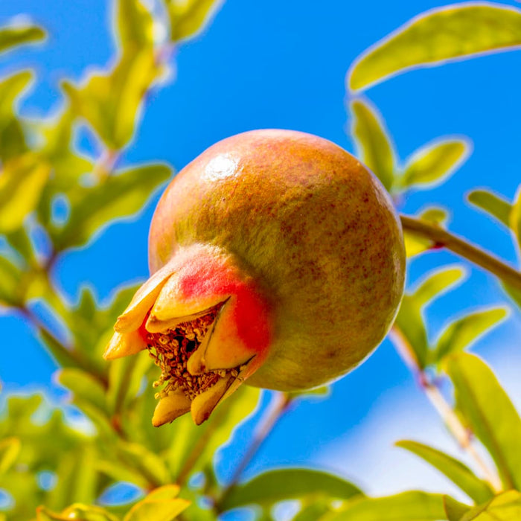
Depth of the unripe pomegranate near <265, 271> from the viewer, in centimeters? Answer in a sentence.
Looking through the camera, the unripe pomegranate near <265, 271> is about 20.7 cm away.
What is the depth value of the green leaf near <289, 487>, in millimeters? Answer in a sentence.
The distance from the camera to the green leaf near <289, 487> is 308 mm.
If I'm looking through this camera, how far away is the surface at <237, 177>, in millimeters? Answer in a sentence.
Relative to the camera, the surface at <237, 177> sits at a depth of 207 mm.
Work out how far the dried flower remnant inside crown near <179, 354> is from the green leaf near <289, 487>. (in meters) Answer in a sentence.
The vector from the dried flower remnant inside crown near <179, 354> to the green leaf near <289, 487> has a length of 0.112 m.
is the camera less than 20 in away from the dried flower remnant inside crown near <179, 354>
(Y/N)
Y
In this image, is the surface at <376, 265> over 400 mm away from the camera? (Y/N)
N
